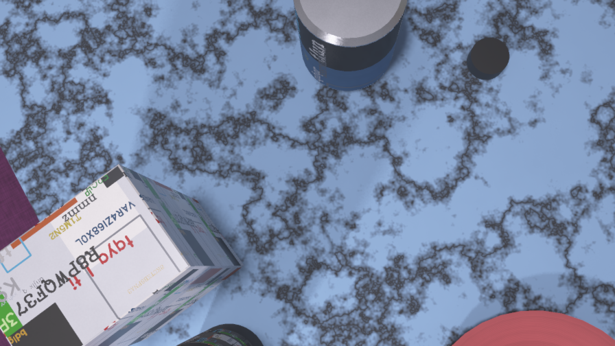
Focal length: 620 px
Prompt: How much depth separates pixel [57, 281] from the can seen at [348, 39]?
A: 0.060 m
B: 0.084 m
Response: B

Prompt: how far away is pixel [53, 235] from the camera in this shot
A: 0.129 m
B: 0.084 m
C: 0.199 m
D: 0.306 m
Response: D

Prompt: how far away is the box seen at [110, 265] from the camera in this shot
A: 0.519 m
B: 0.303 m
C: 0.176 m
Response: B

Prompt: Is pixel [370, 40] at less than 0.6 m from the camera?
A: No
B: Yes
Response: B

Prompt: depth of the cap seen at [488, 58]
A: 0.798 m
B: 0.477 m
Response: B

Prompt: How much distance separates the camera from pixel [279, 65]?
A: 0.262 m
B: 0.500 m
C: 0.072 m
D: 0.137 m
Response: B

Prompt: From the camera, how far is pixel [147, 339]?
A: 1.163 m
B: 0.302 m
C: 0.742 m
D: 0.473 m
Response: D

